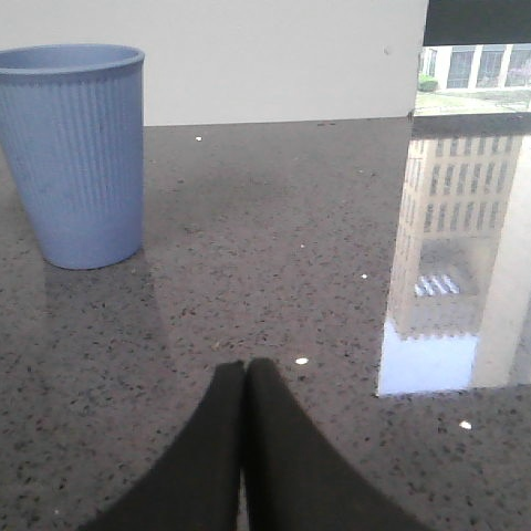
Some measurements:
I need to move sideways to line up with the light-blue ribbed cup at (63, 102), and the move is 0.08 m left.
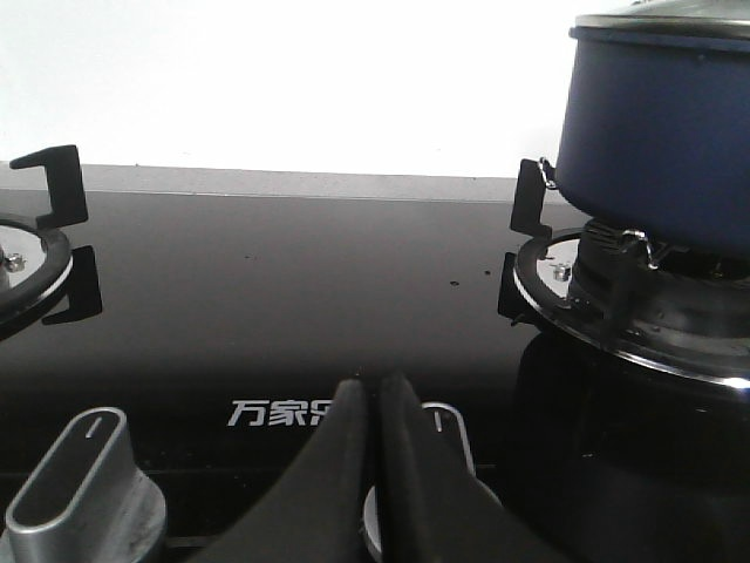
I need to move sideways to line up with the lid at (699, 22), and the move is 0.12 m right.
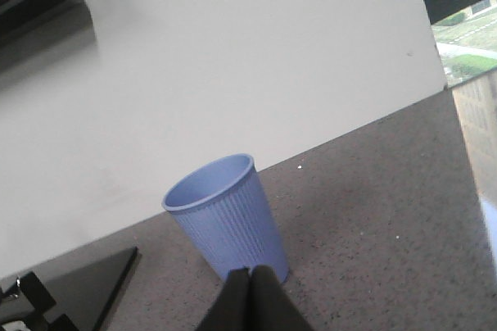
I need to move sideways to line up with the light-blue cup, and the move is 0.02 m left.
